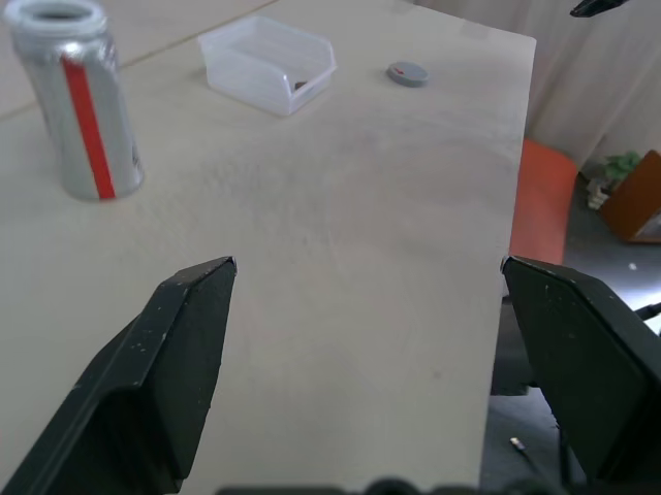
Q1. dist the spot at (398, 350) to the spot at (342, 238)? (Unit: millimeters) Reply in plain English.
A1. Estimated: 88 mm.

Q2. the depth at the spot at (310, 215)? (Unit: millimeters) Reply in plain English.
A2. I'd say 290 mm.

Q3. How far is the spot at (289, 347) from me, looking through this camera? (Unit: millimeters) Reply in plain English.
A3. The camera is 215 mm from the spot at (289, 347).

Q4. How much farther from the viewer is the spot at (342, 238) than the spot at (289, 352)? (Unit: millimeters) Reply in plain English.
A4. The spot at (342, 238) is farther by 66 mm.

Q5. What's the extra depth of the spot at (264, 156) beyond the spot at (398, 350)? (Unit: millimeters) Reply in plain English.
A5. The spot at (264, 156) is farther by 102 mm.

Q6. The spot at (192, 285) is how far from the camera? (Unit: millimeters) Reply in plain English.
A6. Close to 78 mm.

Q7. how far between the spot at (264, 156) and the spot at (289, 347)
(Unit: millimeters) Reply in plain English.
A7. My estimate is 173 mm.

